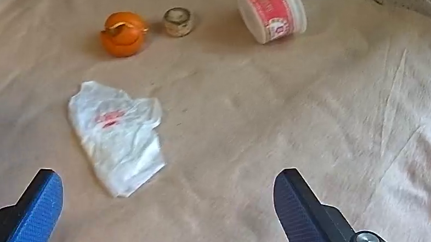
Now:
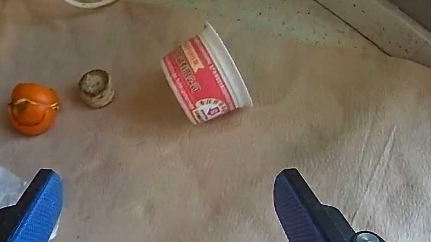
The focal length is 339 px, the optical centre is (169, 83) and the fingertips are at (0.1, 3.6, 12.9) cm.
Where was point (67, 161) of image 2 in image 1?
[158, 72]
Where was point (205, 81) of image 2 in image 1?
[276, 4]
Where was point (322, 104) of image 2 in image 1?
[351, 36]
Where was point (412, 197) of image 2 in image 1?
[425, 92]
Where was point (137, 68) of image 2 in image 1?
[207, 11]
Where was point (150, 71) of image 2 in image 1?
[219, 12]
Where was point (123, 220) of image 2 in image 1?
[215, 111]
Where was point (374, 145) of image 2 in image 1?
[392, 59]
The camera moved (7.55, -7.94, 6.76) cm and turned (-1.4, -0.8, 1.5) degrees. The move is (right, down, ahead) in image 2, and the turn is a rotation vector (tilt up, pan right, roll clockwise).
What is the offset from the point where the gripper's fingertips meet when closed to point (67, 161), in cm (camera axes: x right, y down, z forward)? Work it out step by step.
In image 1: (158, 72)
Lens distortion: small
Without the rotation = (158, 72) rotated by (1.4, 0.8, -1.5) degrees = (162, 64)
Disparity in y = 64 - 161 = -97 px
Pixels from centre = 64 - 83 = -19 px
Depth = (focal length · move down - pixels from centre · move ahead) / disparity = (339 · (-7.94) - (-19) · 6.76) / (-97) = (-2691.66 - (-128.44)) / (-97) = -2563.22 / (-97) = 26.4 cm
Right of the camera ≈ -8.4 cm
Down from the camera ≈ 6.4 cm
From the fingertips = (right, down, depth) - fingertips = (-8.4, 6.4, 26.4) - (0.1, 3.6, 12.9) = (-8.5, 2.8, 13.5) cm
If I closed now, would that point be between the fingertips? no
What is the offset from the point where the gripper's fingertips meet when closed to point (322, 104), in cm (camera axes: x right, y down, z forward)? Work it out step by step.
In image 1: (351, 36)
Lens distortion: too large to triangulate
Estimated depth ≈ 24.4 cm
Right of the camera ≈ 11.9 cm
Down from the camera ≈ 1.7 cm
From the fingertips = (right, down, depth) - fingertips = (11.9, 1.7, 24.4) - (0.1, 3.6, 12.9) = (11.8, -1.9, 11.5) cm
If I closed now, would that point be between the fingertips? no
